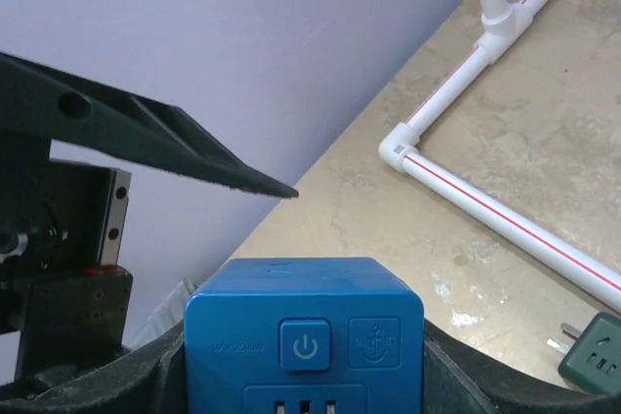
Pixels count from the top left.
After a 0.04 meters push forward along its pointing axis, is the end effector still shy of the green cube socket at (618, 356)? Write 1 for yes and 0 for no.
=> 1
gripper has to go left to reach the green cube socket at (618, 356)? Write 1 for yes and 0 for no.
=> 0
